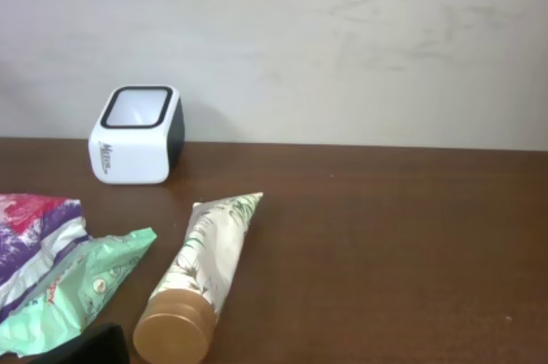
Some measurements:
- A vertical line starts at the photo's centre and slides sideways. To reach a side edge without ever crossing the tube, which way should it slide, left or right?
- Right
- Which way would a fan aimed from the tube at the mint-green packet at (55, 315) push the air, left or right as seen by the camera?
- Left
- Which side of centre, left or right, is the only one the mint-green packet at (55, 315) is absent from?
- Right
